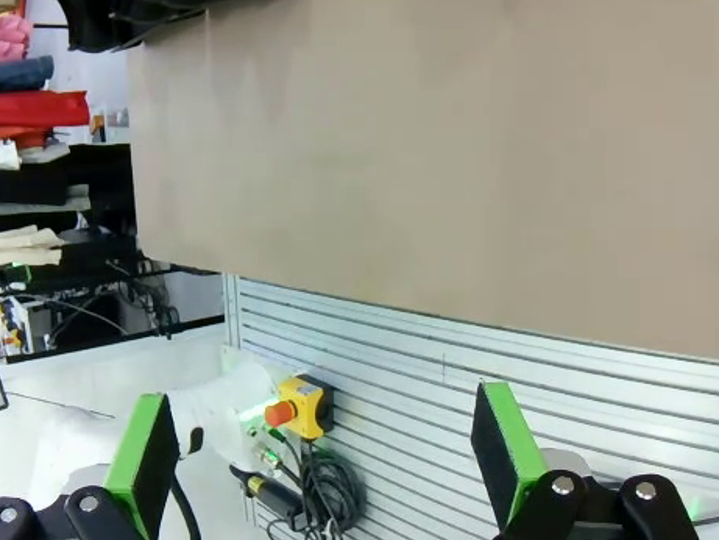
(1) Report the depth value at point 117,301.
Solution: 354.1 centimeters.
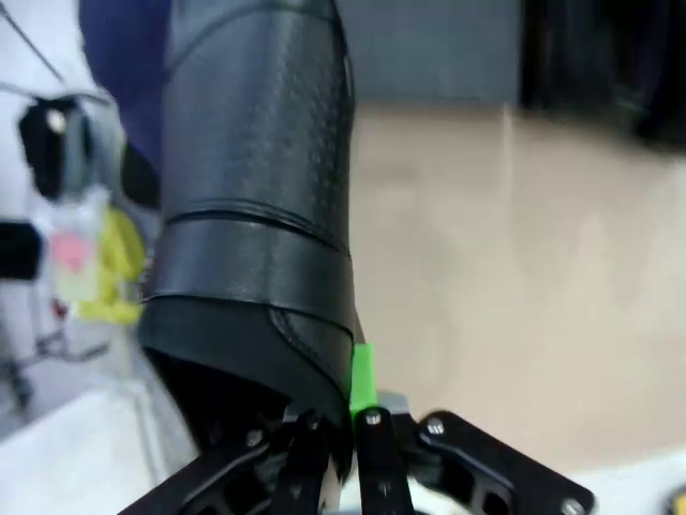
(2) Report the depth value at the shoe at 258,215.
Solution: 10.3 centimeters.
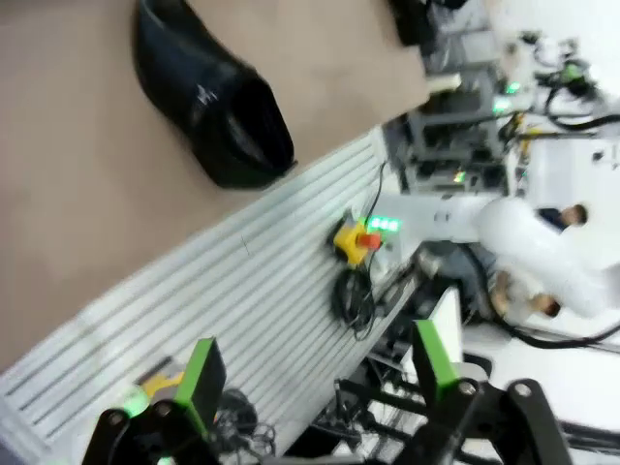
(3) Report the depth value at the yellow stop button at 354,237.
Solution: 75.9 centimeters.
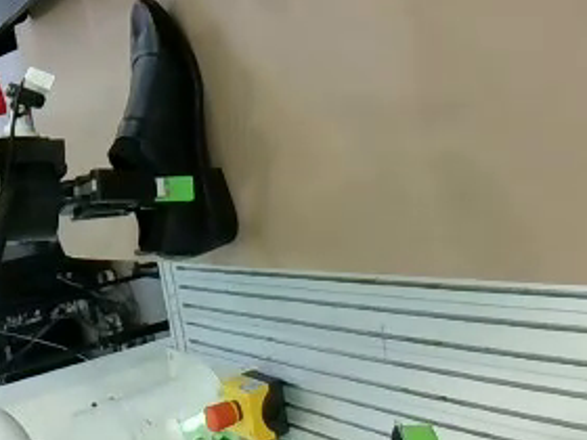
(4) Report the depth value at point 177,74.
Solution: 73.7 centimeters.
